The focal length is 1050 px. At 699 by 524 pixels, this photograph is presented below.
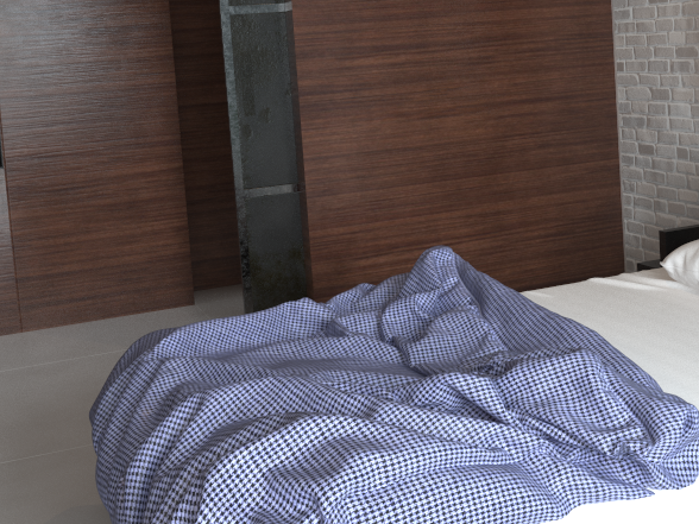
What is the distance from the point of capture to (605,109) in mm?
4693

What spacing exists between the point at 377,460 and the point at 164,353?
982 millimetres

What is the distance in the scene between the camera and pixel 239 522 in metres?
1.75

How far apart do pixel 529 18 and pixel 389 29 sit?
0.67m

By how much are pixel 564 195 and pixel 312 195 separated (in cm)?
119

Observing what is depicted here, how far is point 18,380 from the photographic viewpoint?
4398 millimetres

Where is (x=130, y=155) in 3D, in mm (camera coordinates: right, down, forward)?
(-1084, -529, 5181)

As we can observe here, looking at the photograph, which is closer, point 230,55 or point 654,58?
point 230,55

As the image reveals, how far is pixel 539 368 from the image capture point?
204 cm

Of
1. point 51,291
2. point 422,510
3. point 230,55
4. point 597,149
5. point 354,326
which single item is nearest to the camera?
point 422,510

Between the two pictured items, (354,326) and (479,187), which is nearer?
(354,326)

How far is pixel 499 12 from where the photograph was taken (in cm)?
442

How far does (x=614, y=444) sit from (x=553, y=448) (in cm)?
11

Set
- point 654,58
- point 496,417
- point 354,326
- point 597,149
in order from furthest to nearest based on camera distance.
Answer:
point 597,149
point 654,58
point 354,326
point 496,417

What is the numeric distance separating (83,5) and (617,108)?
2.57 metres

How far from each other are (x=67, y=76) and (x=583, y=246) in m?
2.56

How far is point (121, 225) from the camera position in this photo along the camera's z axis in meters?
5.23

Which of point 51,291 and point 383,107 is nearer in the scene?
point 383,107

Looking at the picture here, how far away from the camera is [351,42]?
13.8ft

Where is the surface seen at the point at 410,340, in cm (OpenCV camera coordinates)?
(16, 20, 272)

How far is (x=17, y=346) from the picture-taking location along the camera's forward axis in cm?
491

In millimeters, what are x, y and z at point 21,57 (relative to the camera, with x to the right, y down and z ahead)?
(-1553, -966, 4917)

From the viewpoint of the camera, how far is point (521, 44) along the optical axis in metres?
4.48
